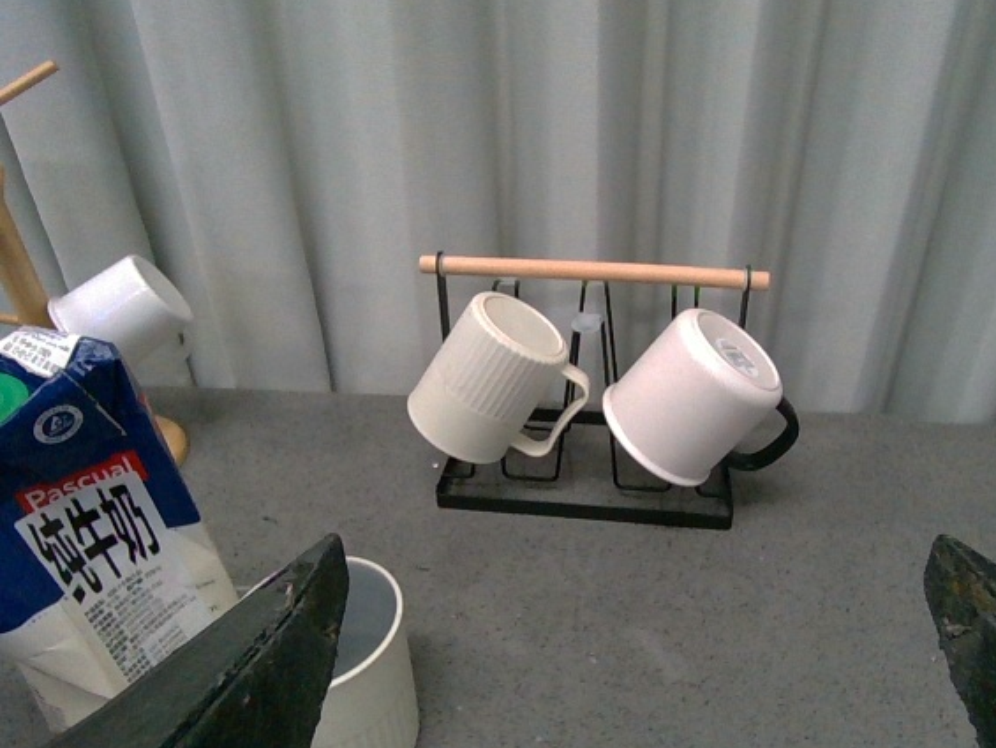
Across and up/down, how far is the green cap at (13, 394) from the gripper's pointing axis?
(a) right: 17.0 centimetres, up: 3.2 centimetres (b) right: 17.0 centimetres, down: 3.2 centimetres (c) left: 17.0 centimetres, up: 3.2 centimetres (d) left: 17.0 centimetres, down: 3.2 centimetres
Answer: (d) left: 17.0 centimetres, down: 3.2 centimetres
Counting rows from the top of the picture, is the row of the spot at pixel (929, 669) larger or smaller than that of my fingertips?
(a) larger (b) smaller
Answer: (a) larger
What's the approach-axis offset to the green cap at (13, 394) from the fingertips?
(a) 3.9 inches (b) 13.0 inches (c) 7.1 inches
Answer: (a) 3.9 inches
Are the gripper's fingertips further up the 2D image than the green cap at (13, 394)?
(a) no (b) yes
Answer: (a) no
